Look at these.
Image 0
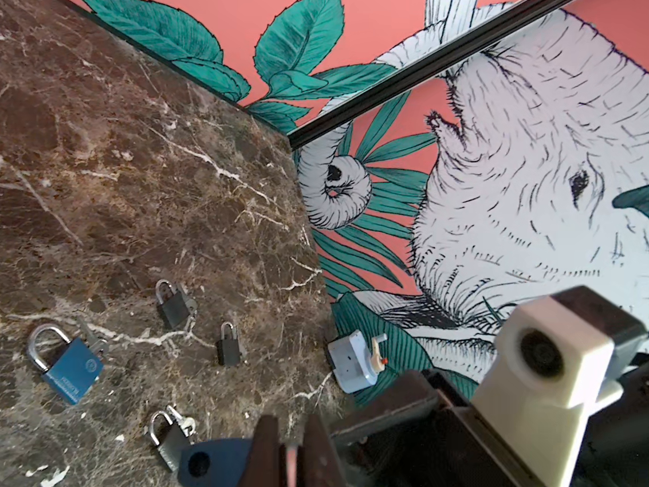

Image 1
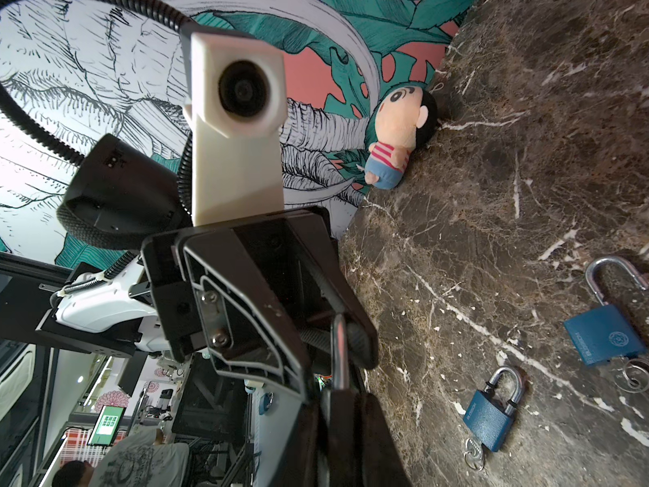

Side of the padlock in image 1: right.
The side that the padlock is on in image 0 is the left.
